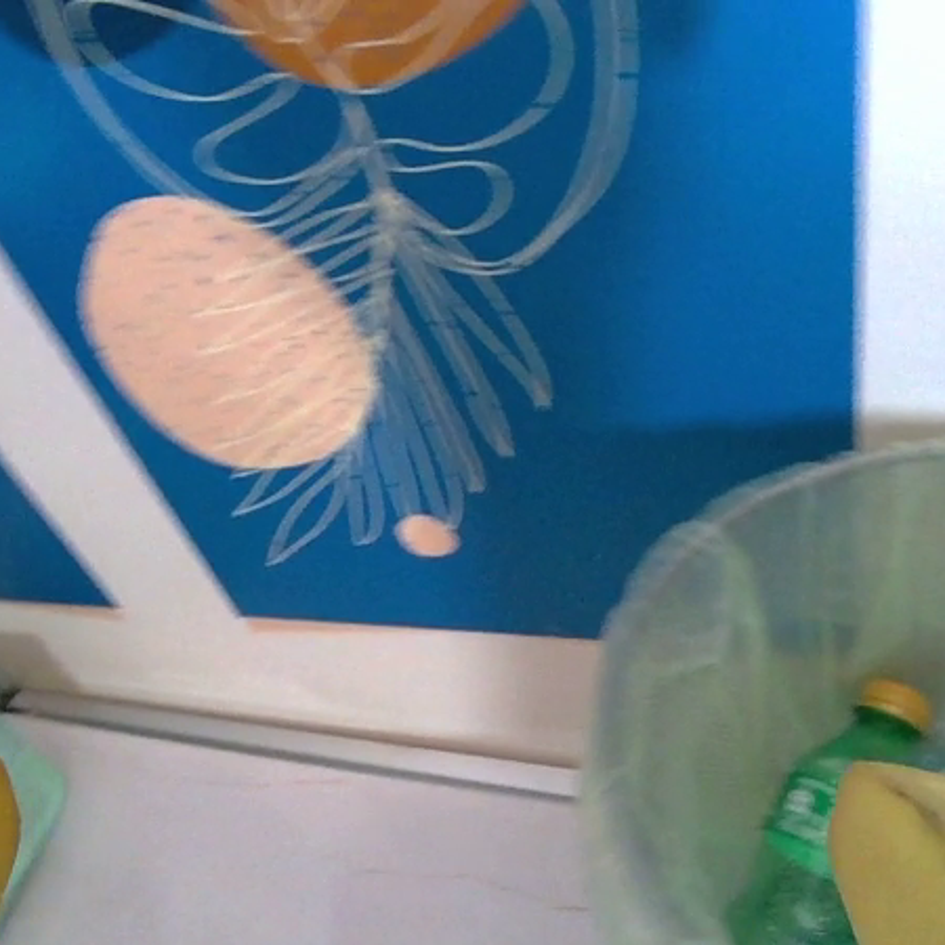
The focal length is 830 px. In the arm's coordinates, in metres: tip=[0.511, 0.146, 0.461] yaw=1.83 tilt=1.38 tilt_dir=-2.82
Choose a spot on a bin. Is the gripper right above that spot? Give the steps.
Bin: at (668, 631)
Going straight down, the gripper lands: below the picture
Offset right in the picture ≈ 0.045 m
Offset up in the picture ≈ 0.166 m
Picture right, in the arm's axes = (cos(yaw), sin(yaw)) = (cos(1.83), sin(1.83)) = (-0.256, 0.967)
Picture up, in the arm's axes = (-sin(yaw), cos(yaw)) = (-0.967, -0.256)
Move = offset right * picture right + offset up * picture up = 0.045 * (-0.256, 0.967) + 0.166 * (-0.967, -0.256) = (-0.172, 0.001) m
Goal = tip + move = (0.511, 0.146) + (-0.172, 0.001) = (0.339, 0.147) m
Distance to move = sqrt((-0.172)^2 + 0.001^2) = 0.172 m
Lined up (within 0.02 m)? 0.172 >= 0.02, so no
